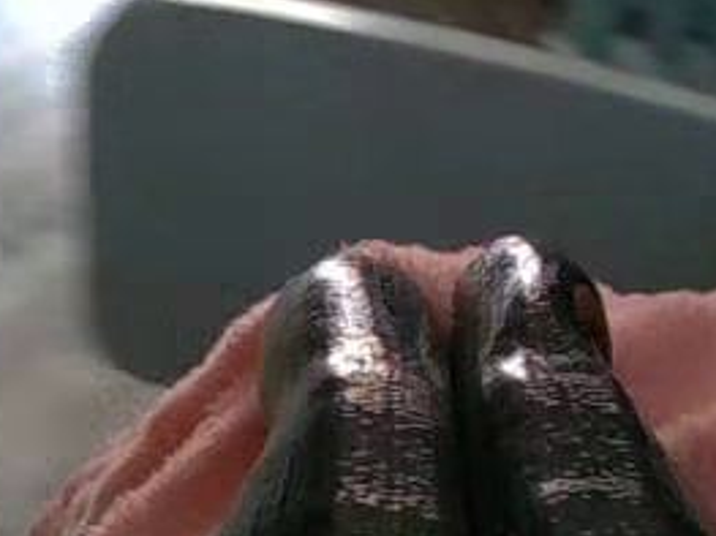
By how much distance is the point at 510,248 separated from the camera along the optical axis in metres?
0.097

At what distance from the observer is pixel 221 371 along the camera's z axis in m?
0.122

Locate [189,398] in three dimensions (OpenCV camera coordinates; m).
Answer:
(-0.019, 0.015, 0.126)

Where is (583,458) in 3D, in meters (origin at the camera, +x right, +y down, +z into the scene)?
(0.014, 0.011, 0.066)

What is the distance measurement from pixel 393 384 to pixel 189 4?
1.248 feet

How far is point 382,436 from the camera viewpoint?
7.0 cm

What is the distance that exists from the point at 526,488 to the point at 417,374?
0.016 meters

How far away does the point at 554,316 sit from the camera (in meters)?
0.084

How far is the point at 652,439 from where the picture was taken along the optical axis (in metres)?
0.074

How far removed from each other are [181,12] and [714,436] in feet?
1.190

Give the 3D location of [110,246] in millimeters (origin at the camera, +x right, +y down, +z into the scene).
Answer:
(-108, -10, 485)

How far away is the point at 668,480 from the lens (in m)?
0.069

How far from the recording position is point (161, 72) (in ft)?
1.456

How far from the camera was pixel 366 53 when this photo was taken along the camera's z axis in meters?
0.437

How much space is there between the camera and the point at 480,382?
0.079 metres
